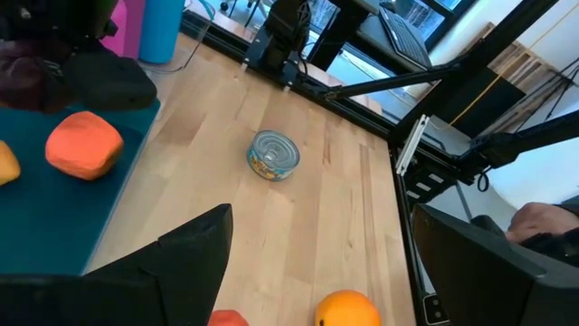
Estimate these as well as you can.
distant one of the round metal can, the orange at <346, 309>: The round metal can.
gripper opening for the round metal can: 0.078 m.
